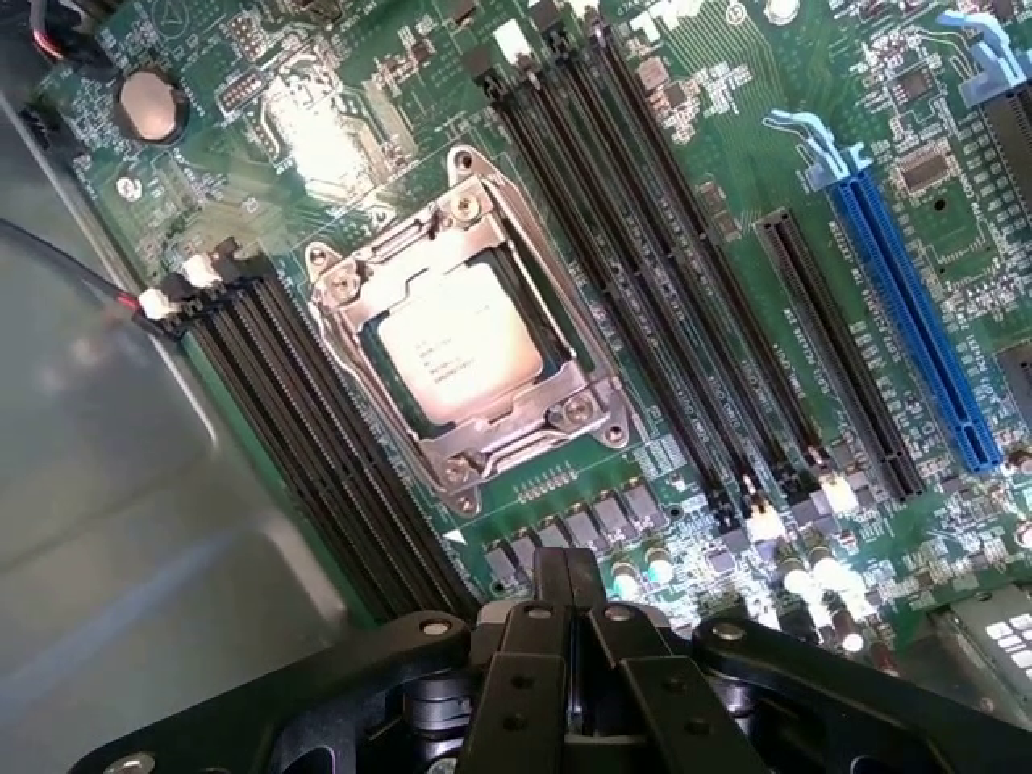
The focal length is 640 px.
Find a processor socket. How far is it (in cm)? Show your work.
Pixel: (457, 321)
Endpoints: (365, 395), (570, 279)
Apparent size = sqrt((570 - 365)^2 + (395 - 279)^2) = 236 px
Physical size: about 7.7 cm
Depth = focal length * physical size / apparent size = 640 * 7.7 / 236 = 20.9 cm
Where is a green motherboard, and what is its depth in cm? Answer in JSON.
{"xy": [331, 108], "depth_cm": 19.3}
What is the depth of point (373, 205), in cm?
19.8
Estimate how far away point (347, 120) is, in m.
0.193
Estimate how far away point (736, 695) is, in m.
0.098
